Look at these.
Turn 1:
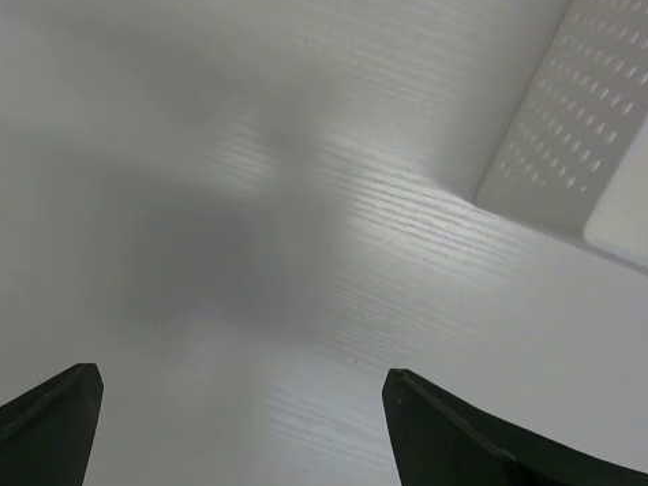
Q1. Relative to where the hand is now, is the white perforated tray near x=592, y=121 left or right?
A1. right

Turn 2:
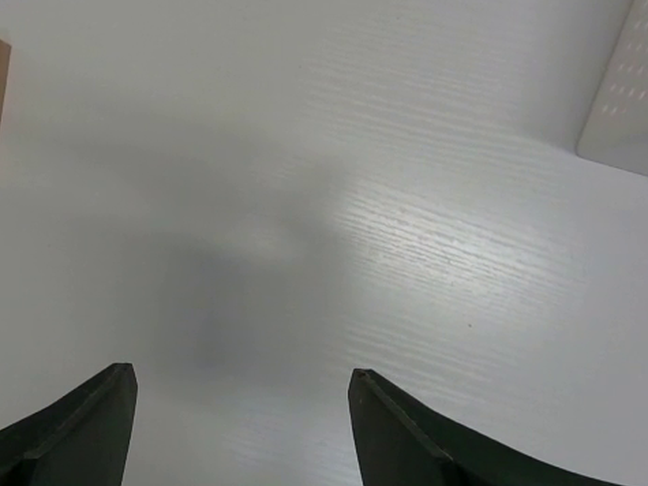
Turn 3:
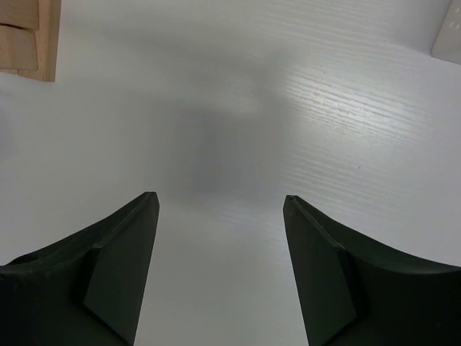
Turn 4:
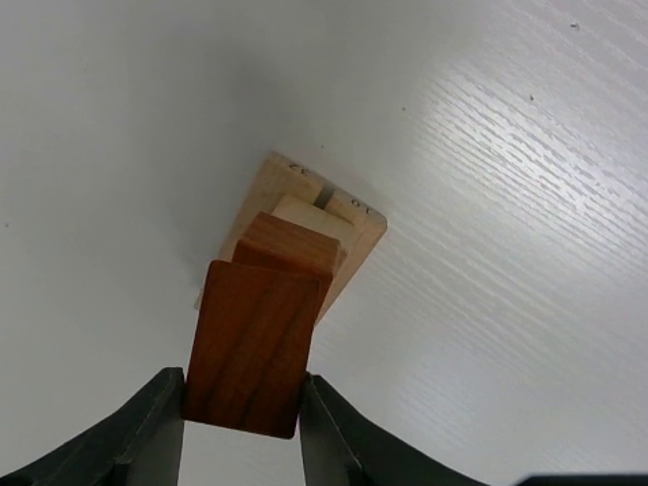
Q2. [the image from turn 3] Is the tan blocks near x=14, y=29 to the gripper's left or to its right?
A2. left

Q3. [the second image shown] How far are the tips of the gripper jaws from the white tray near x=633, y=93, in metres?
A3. 0.213m

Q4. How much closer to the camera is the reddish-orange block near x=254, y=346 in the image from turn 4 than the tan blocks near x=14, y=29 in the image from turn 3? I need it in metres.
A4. 0.095m

